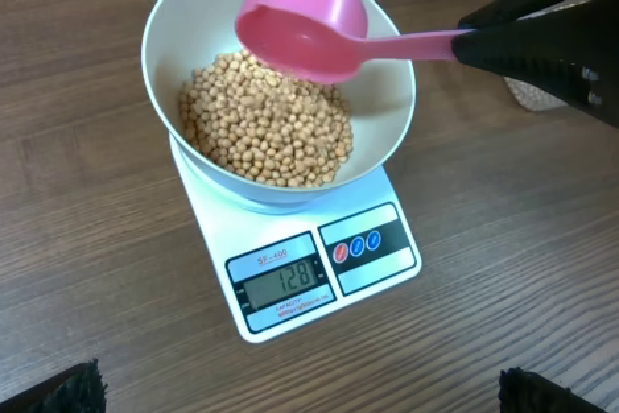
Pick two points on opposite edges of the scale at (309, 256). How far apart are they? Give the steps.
True size ≈ 15.1 cm
Edges: (206, 243), (385, 171)
Size in the image = √((385 - 206)² + (243 - 171)²) = 193 px
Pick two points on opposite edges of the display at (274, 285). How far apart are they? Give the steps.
True size ≈ 5.1 cm
Edges: (249, 297), (313, 269)
Size in the image = √((313 - 249)² + (297 - 269)²) = 70 px
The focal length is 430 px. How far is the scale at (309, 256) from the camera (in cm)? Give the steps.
Depth = focal length × true size / size in the image = 430 × 15.1 / 193 = 33.6 cm
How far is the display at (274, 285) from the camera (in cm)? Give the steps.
Depth = focal length × true size / size in the image = 430 × 5.1 / 70 = 31.3 cm
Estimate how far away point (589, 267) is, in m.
0.39
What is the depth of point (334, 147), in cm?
31.3
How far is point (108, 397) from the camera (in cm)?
28.0
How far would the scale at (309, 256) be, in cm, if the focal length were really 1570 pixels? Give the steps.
Depth = focal length × true size / size in the image = 1570 × 15.1 / 193 = 122.8 cm
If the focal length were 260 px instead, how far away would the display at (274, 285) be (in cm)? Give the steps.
Depth = focal length × true size / size in the image = 260 × 5.1 / 70 = 18.9 cm
